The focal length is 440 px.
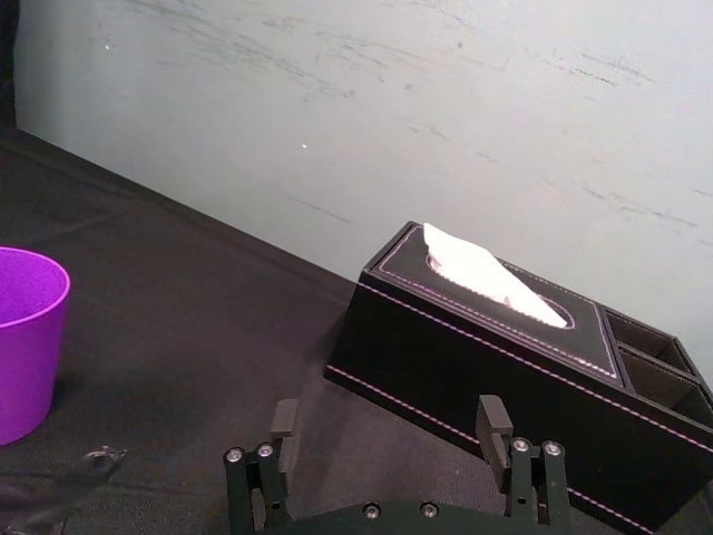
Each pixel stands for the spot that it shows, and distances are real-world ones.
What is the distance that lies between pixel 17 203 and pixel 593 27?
644 millimetres

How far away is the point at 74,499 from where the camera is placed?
202 millimetres

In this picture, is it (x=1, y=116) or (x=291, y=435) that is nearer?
(x=291, y=435)

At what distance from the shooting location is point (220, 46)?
2.253 feet

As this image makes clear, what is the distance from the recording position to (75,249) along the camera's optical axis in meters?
0.362

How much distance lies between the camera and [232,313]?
35.3cm

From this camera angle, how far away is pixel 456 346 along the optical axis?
0.276m

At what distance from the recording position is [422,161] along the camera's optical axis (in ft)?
2.110

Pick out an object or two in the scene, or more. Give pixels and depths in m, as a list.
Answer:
- black tissue box (501, 357): 0.268 m
- purple cup (22, 340): 0.182 m

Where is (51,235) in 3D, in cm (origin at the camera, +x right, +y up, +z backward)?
(-26.2, 3.3, -36.8)

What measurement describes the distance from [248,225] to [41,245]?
1.453 feet

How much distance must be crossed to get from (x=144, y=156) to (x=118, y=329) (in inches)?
24.23

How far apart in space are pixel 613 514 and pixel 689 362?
0.401 ft

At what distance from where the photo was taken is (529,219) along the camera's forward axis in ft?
2.045

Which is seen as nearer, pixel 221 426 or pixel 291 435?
pixel 291 435

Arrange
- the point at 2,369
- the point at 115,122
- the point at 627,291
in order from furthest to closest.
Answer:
the point at 115,122 → the point at 627,291 → the point at 2,369

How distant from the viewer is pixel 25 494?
7.80 inches

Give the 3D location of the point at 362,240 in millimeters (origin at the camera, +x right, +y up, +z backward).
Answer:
(3, 56, -721)
